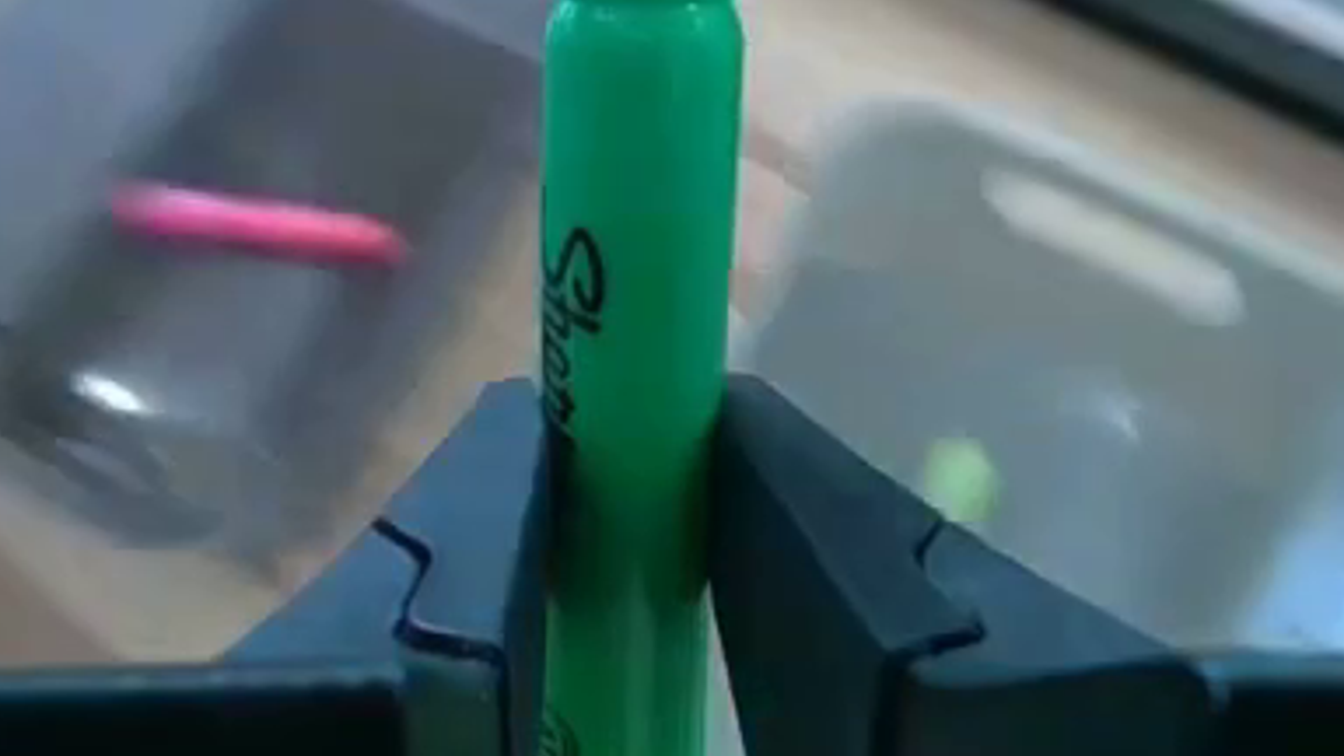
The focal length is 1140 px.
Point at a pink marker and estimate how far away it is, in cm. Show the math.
Location: (166, 211)
Edges: (109, 203), (403, 246)
Size in the image = √((403 - 109)² + (246 - 203)²) = 297 px
Physical size ≈ 9.6 cm
Depth = focal length × physical size / size in the image = 1140 × 9.6 / 297 = 36.8 cm
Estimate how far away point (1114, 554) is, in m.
0.290
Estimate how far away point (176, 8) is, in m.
0.391
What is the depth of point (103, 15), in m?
0.394
